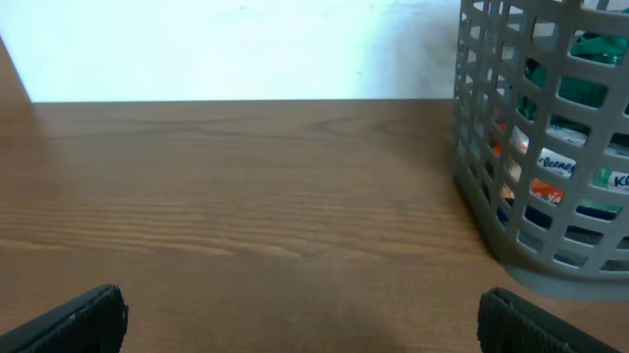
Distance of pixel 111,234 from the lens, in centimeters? Approximately 34.9 cm.
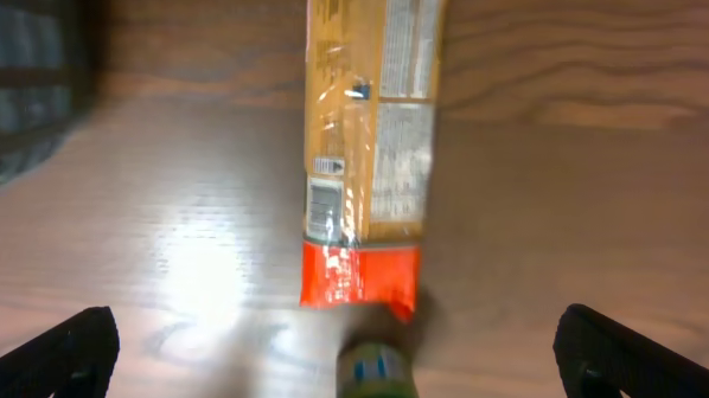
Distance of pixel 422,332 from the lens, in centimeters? Approximately 33.8 cm.
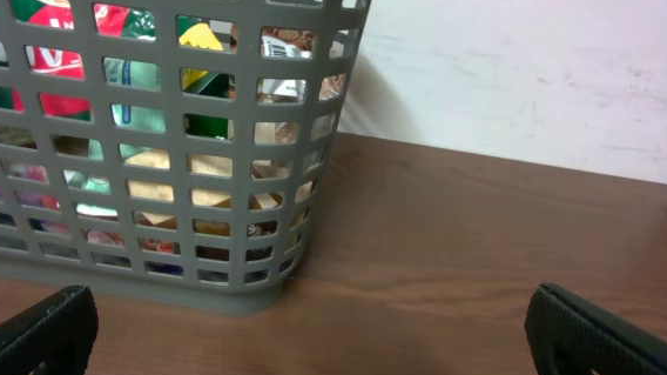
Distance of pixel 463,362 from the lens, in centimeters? Approximately 29.3 cm.
